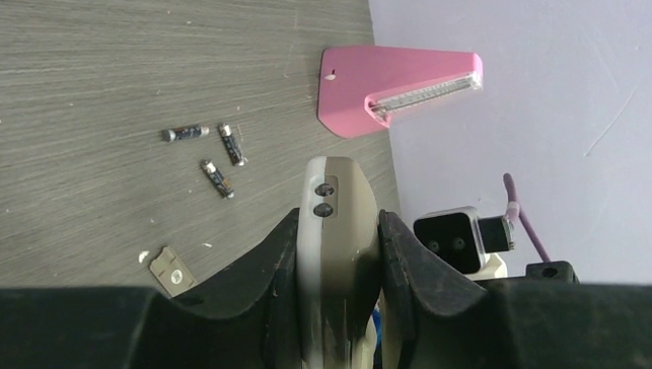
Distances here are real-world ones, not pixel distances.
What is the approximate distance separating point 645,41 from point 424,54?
33.5cm

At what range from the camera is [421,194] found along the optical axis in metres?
0.785

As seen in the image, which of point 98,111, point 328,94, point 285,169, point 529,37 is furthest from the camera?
point 529,37

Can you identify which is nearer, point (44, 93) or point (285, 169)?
point (44, 93)

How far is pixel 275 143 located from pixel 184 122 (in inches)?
4.95

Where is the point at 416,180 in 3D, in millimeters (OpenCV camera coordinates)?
(163, -7, 782)

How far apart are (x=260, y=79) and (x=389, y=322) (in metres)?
0.412

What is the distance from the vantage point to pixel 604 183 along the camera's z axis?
2.127 feet

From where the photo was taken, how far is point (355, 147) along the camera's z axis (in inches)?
25.59

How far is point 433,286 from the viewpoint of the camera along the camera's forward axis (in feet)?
0.264

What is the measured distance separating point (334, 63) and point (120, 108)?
0.309 metres

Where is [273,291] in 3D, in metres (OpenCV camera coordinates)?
(-0.009, 0.019, 0.080)

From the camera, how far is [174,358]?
0.143 ft

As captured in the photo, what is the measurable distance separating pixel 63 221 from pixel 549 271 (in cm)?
29.5

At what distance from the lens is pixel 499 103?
27.00 inches

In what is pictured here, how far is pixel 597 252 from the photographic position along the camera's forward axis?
2.227 feet

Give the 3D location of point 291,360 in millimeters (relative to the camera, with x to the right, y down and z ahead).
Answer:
(-8, 40, 103)

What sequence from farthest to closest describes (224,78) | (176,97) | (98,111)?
(224,78), (176,97), (98,111)

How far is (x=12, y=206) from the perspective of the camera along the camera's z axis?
268mm

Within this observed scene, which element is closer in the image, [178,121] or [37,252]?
[37,252]

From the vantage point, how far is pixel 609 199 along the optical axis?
65.1 centimetres

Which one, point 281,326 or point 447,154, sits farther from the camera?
point 447,154

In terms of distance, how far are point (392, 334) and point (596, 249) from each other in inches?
28.73
